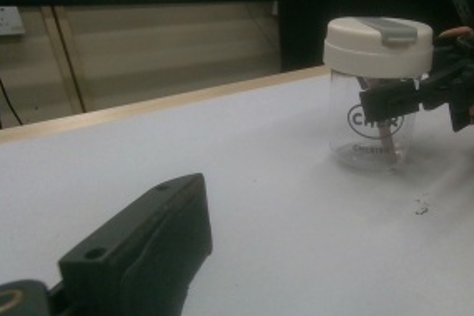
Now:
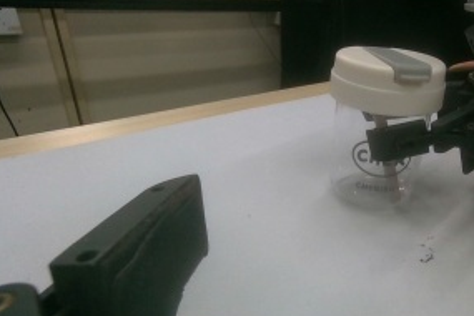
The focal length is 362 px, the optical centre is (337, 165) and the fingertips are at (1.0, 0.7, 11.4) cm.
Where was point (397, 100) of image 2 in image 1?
[387, 62]
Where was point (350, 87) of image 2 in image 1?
[342, 53]
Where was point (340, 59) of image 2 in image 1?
[331, 28]
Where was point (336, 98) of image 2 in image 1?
[331, 65]
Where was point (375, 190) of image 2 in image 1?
[371, 152]
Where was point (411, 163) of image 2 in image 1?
[404, 124]
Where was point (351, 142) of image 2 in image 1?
[346, 107]
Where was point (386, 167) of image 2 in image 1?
[380, 128]
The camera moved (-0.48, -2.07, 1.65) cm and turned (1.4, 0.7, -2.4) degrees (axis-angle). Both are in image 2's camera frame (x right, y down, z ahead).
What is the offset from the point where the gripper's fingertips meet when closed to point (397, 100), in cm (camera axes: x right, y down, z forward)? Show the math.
In image 1: (387, 62)
Lens distortion: small
Corrected for the turn = (387, 62) rotated by (-1.4, -0.7, 2.4) degrees = (386, 74)
Disparity in y = 74 - 100 = -26 px
Pixels from centre = 74 - 165 = -91 px
Depth = (focal length * move down - pixels from centre * move ahead) / disparity = (362 * (-2.07) - (-91) * 1.65) / (-26) = (-749.34 - (-150.15)) / (-26) = -599.19 / (-26) = 23.0 cm
Right of the camera = (x - centre x) * depth / focal length = (397 - 337) * 23.0 / 362 = 3.8 cm
Down from the camera = (y - centre y) * depth / focal length = (100 - 165) * 23.0 / 362 = -4.1 cm
From the fingertips = (right, down, depth) - fingertips = (3.8, -4.1, 23.0) - (1.0, 0.7, 11.4) = (2.8, -4.8, 11.6) cm
Between the fingers? no
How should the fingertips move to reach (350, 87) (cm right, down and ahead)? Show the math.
In image 1: (342, 53)
Lens distortion: small
Corrected for the turn = (342, 53) rotated by (-1.4, -0.7, 2.4) degrees = (342, 63)
Disparity in y = 63 - 87 = -24 px
Pixels from centre = 63 - 165 = -102 px
Depth = (focal length * move down - pixels from centre * move ahead) / disparity = (362 * (-2.07) - (-102) * 1.65) / (-24) = (-749.34 - (-168.3)) / (-24) = -581.04 / (-24) = 24.2 cm
Right of the camera = (x - centre x) * depth / focal length = (350 - 337) * 24.2 / 362 = 0.9 cm
Down from the camera = (y - centre y) * depth / focal length = (87 - 165) * 24.2 / 362 = -5.2 cm
From the fingertips = (right, down, depth) - fingertips = (0.9, -5.2, 24.2) - (1.0, 0.7, 11.4) = (-0.1, -5.9, 12.8) cm
Between the fingers? no
